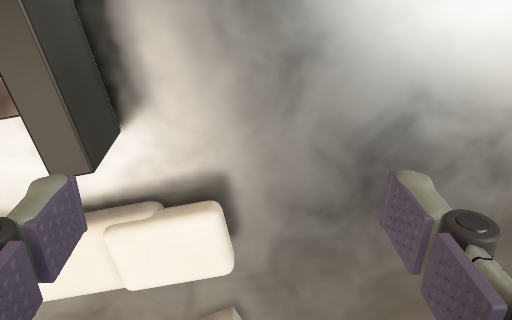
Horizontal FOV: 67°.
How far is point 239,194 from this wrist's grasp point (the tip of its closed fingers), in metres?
0.14

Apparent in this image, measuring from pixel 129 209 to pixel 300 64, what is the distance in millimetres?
147

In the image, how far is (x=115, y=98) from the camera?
24.1 centimetres

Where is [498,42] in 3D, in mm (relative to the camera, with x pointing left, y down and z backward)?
(-147, -71, -237)

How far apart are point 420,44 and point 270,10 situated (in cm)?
9.3

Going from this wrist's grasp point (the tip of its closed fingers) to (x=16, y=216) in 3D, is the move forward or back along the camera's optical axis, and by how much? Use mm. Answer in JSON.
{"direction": "back", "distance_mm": 30}

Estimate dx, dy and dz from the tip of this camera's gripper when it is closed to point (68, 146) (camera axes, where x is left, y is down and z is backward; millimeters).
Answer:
(86, -21, -56)

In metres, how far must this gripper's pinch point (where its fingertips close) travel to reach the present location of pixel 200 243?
0.12

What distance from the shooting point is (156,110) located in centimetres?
24.6

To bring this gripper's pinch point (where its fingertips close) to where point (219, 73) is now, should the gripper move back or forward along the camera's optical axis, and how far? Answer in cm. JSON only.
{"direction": "forward", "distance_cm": 9.8}

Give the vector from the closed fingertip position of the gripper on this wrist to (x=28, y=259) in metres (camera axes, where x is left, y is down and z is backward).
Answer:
(0.053, 0.013, 0.036)

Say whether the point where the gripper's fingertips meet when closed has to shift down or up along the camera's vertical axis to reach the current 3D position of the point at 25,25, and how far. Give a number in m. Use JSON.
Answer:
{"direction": "up", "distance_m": 0.072}

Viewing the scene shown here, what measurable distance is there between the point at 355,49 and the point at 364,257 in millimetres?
165

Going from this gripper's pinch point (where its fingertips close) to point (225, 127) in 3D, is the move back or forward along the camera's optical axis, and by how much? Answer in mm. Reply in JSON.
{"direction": "forward", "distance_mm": 114}

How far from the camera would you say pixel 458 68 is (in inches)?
9.56

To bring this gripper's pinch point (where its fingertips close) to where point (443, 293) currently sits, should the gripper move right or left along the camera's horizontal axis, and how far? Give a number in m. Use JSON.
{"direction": "right", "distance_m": 0.056}

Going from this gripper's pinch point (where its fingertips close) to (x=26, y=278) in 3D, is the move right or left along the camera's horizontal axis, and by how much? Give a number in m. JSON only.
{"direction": "left", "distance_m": 0.053}

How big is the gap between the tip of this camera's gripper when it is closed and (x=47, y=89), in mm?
109

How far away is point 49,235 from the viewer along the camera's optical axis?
11.3 centimetres

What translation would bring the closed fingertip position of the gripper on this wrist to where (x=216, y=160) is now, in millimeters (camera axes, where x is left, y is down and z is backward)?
(19, -13, -125)
